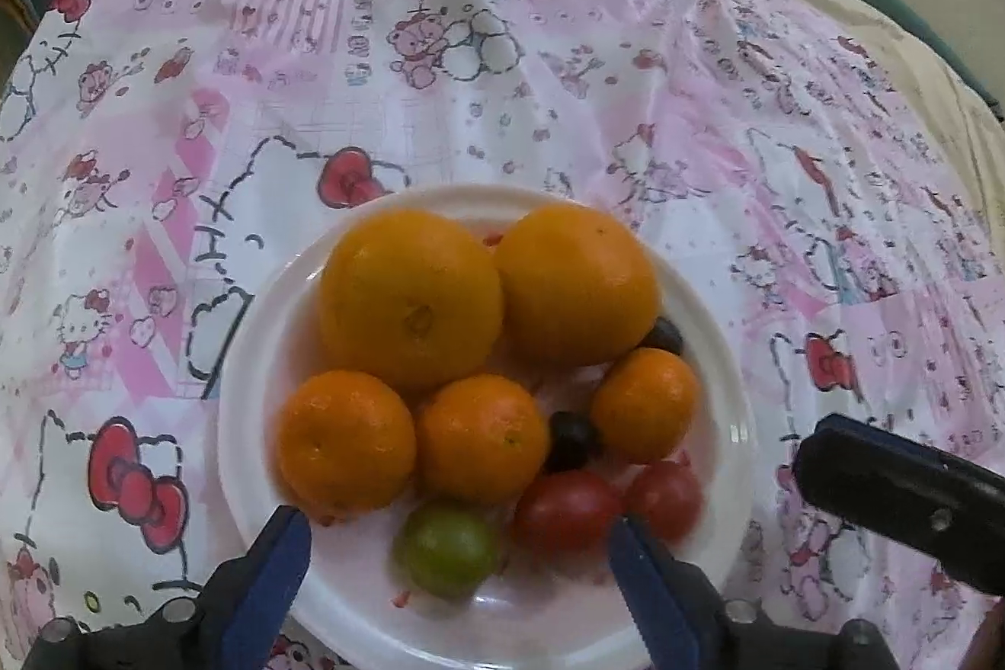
### Which way along the image's horizontal axis does the green tomato near x=449, y=548 need to go to meet the red tomato near x=665, y=493? Reply with left or right.
right

### Would you say the green tomato near x=449, y=548 is wider than 6 cm?
nope

### To place the red tomato near x=665, y=493 at the white plate near x=533, y=637, would a person move it down or up in the picture?
down

